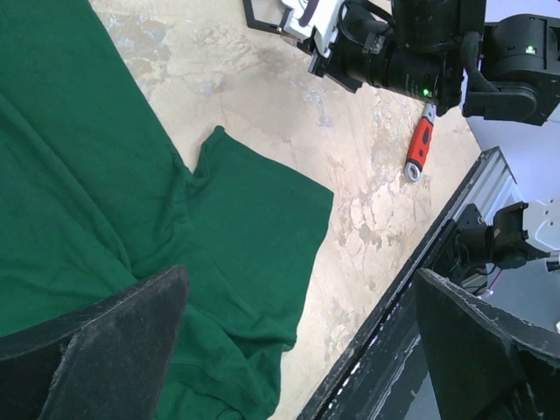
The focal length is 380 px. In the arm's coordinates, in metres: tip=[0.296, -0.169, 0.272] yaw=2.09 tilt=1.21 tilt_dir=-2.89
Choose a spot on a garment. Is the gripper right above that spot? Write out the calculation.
Garment: pixel (80, 209)
Going straight down, the gripper lands at: (148, 301)
Gap right in the image: about -0.068 m
Gap up in the image: about 0.072 m
Image right, in the arm's axes = (cos(yaw), sin(yaw)) = (cos(2.09), sin(2.09)) = (-0.496, 0.868)
Image up, in the arm's axes = (-sin(yaw), cos(yaw)) = (-0.868, -0.496)
Move = gap right * image right + gap up * image up = -0.068 * (-0.496, 0.868) + 0.072 * (-0.868, -0.496) = (-0.029, -0.095) m
Goal = tip + move = (0.296, -0.169) + (-0.029, -0.095) = (0.267, -0.264) m
Distance to move = sqrt((-0.029)^2 + (-0.095)^2) = 0.099 m
Lined up (within 0.02 m)? 0.099 >= 0.02, so no
